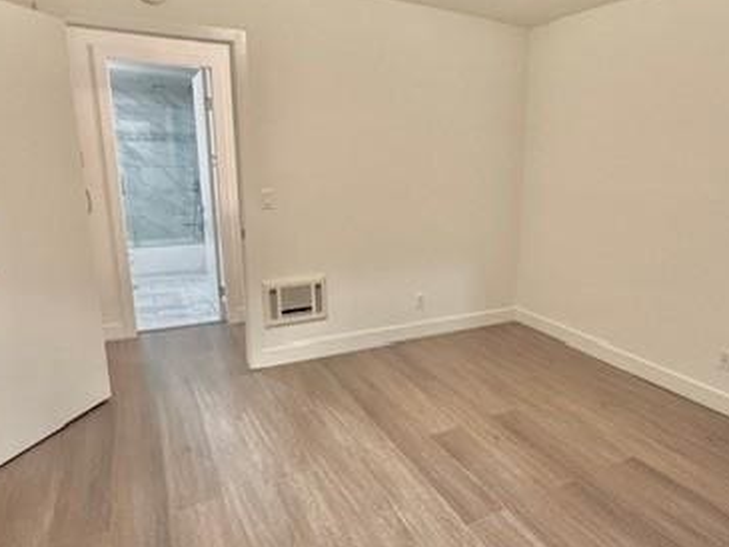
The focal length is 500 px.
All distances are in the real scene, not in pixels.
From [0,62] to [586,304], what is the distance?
3.45 m

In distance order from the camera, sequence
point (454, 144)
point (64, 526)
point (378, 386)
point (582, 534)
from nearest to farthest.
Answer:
1. point (582, 534)
2. point (64, 526)
3. point (378, 386)
4. point (454, 144)

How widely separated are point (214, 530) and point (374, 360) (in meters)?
1.67

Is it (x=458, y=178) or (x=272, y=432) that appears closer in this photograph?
(x=272, y=432)

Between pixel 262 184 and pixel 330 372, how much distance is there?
1254mm

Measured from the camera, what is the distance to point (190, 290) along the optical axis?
5.64 m

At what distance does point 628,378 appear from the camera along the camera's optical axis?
9.85 feet

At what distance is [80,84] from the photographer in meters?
3.72

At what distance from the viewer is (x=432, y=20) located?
345cm

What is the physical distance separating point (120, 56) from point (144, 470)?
282 cm

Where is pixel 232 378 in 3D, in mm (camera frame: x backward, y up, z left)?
(-3359, -649, 767)

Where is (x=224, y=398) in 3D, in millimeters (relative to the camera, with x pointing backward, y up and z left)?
(-3082, -707, 746)

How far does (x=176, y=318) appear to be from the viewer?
15.4ft

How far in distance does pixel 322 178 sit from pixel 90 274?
1.38 metres

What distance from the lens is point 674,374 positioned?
2758mm

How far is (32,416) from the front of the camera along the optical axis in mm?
2661

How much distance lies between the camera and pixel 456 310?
4.01 m

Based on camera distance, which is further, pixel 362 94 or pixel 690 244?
pixel 362 94

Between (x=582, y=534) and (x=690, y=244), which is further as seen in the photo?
(x=690, y=244)

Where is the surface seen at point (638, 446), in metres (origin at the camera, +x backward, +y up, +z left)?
(-2.28, -0.85, -1.35)

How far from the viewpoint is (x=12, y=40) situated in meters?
2.49

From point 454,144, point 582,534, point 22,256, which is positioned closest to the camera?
point 582,534

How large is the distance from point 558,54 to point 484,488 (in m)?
3.00
